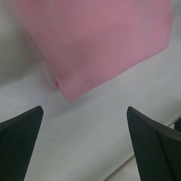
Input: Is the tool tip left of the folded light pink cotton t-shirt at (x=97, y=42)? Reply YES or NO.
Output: YES
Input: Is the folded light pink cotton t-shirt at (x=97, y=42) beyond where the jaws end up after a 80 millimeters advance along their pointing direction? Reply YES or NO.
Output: YES
